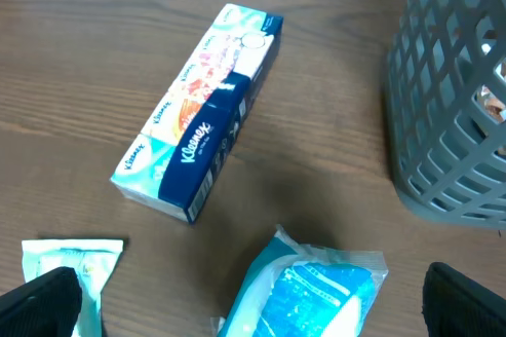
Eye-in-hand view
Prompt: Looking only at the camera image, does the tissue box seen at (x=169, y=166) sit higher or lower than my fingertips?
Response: higher

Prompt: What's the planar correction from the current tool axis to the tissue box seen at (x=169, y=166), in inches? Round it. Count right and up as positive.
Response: [-2, -2]

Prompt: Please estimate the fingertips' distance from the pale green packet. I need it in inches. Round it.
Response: 9

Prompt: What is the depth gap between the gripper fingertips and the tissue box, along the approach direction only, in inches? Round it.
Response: 8

